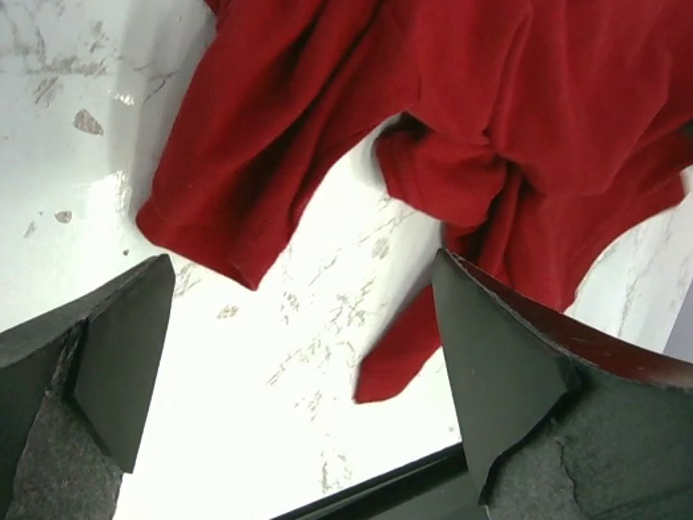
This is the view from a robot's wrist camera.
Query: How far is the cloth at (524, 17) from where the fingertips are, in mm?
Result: 144 mm
